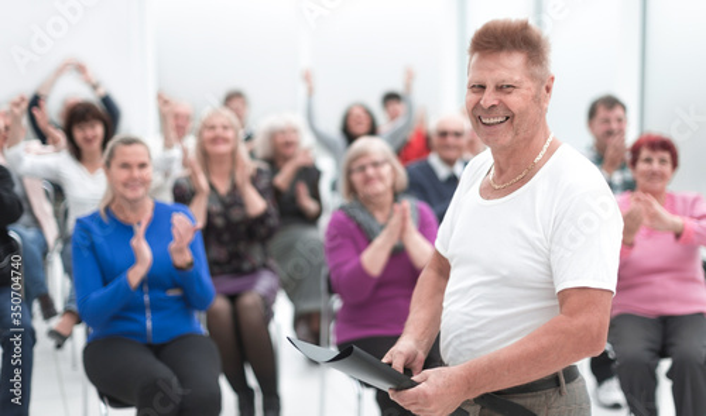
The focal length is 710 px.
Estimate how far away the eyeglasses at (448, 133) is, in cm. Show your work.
Edges: (436, 133), (463, 133)
True size ~ 14.0 cm
Apparent size = 463 - 436 = 27 px
Depth = focal length * true size / apparent size = 710 * 14.0 / 27 = 368.1 cm
